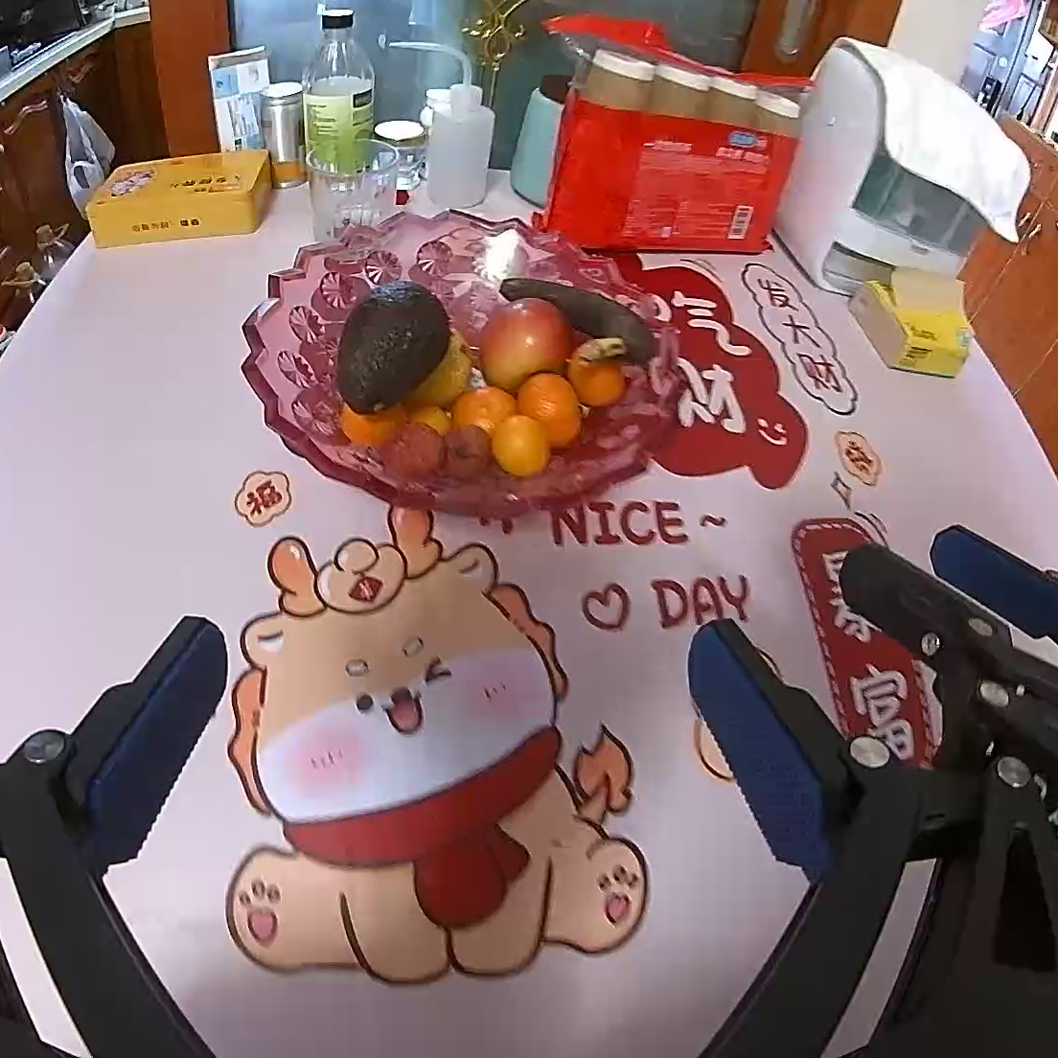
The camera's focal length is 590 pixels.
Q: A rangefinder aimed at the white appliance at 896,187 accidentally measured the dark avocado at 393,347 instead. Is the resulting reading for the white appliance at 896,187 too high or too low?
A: too low
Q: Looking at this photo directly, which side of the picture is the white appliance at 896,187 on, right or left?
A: right
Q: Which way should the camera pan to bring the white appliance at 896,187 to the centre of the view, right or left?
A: right
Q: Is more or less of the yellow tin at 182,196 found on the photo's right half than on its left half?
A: less
